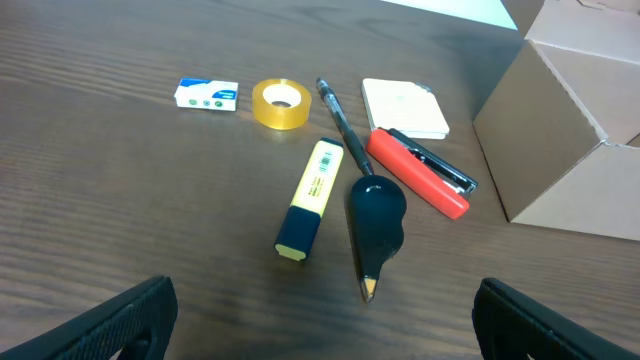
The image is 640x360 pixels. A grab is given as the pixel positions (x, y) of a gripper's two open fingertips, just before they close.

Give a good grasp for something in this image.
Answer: [[173, 93], [243, 101]]

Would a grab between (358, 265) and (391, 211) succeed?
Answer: No

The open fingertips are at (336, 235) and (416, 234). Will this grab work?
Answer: Yes

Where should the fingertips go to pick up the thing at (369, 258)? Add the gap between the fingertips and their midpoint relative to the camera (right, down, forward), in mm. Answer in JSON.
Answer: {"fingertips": [[339, 236], [411, 237]], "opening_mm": 58, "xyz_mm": [40, 42, 244]}

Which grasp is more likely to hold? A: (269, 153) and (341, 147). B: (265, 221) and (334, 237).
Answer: B

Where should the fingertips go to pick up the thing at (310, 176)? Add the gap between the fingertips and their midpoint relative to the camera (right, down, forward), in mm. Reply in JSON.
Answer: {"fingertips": [[284, 186], [340, 205]], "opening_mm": 46, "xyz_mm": [-8, 12, 257]}

